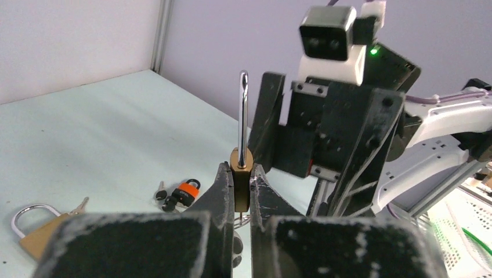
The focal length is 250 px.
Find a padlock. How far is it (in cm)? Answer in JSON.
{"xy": [33, 241], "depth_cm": 35.7}
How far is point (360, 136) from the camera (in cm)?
19.1
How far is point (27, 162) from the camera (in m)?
0.464
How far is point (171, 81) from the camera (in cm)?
96.2
